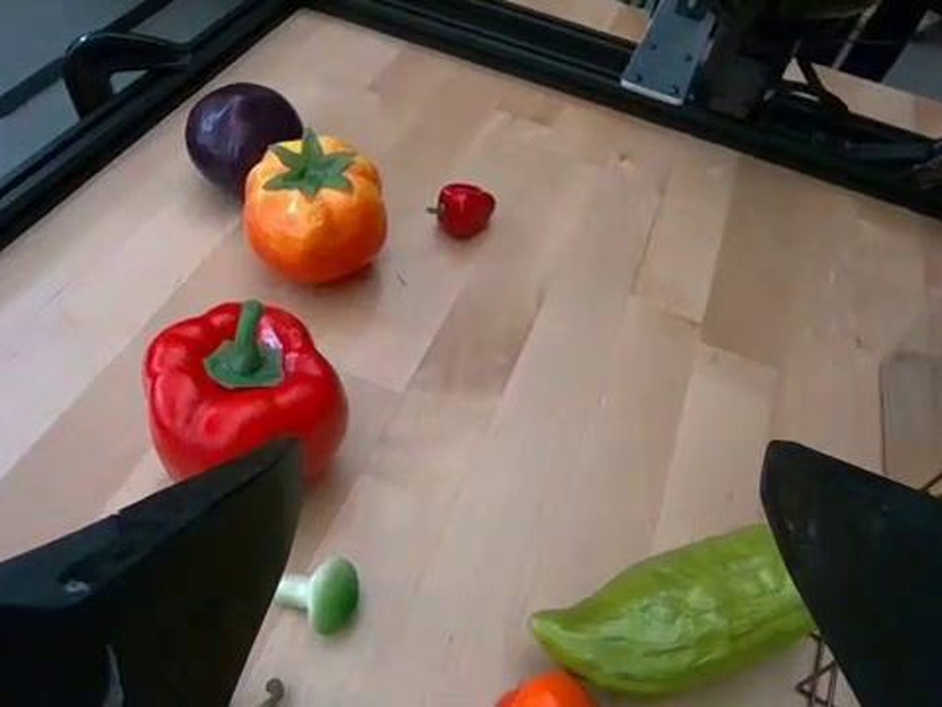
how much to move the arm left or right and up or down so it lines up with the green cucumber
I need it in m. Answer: right 0.064 m, down 0.116 m
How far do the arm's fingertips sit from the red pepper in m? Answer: 0.156 m
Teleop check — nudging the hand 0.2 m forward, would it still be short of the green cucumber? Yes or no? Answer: no
